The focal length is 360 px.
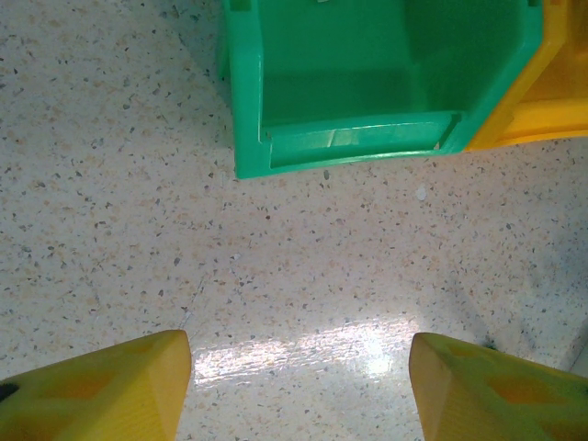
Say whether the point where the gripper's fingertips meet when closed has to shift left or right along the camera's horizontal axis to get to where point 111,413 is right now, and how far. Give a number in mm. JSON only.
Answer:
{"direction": "left", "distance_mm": 31}

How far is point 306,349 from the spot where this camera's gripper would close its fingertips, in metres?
0.130

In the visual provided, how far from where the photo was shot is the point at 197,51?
180 mm

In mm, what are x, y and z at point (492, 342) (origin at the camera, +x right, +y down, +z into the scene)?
(141, 87, 251)

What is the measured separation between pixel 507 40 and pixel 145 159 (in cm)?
17.4

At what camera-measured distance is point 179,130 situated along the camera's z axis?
183 mm

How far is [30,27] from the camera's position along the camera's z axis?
0.530 ft

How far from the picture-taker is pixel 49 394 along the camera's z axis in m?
0.062

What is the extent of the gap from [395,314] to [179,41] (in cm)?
20.0

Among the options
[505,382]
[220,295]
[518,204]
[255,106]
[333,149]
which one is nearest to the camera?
[505,382]

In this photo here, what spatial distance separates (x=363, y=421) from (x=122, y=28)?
0.264 meters

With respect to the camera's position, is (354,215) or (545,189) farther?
(545,189)

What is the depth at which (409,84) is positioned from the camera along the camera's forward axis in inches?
8.22

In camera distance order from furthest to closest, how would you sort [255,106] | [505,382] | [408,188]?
[408,188], [255,106], [505,382]

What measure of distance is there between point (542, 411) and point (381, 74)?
18.7cm

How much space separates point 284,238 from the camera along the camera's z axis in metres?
0.204

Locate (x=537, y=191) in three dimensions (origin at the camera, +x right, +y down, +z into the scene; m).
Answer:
(0.169, -0.020, 0.245)

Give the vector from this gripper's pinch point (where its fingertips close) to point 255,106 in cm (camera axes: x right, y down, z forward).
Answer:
(-1.6, -7.7, 4.0)

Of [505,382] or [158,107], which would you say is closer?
[505,382]

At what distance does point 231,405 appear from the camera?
0.208m

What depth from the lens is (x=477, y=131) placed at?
17.9cm

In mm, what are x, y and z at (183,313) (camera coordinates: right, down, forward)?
(-60, 51, 194)

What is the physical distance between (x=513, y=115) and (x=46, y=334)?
256mm

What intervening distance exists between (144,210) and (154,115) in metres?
0.049

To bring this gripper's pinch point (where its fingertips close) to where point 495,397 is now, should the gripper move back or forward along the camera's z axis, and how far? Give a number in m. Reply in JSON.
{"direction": "back", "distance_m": 0.033}

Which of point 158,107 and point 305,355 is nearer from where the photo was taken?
point 158,107

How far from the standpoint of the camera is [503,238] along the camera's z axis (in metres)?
0.242
